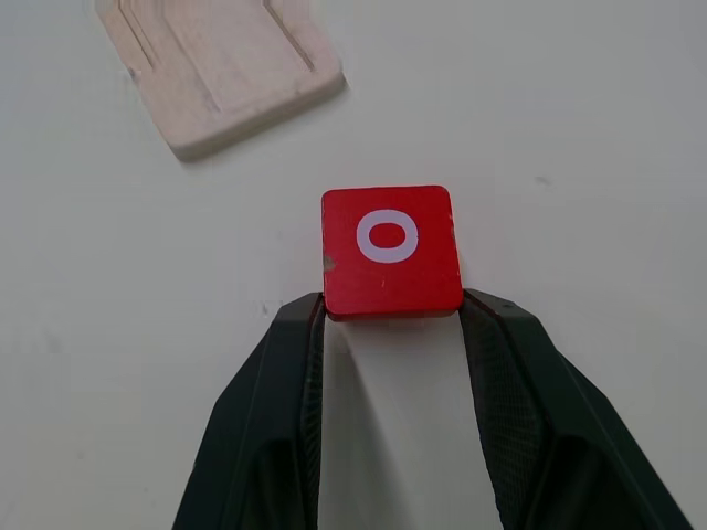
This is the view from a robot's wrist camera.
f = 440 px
Determine the physical width of the red block. I need it in inches. A rough figure will do.
1 inch.
Give me the depth of the red block. I need it in inches. A rough figure will do.
4 inches.
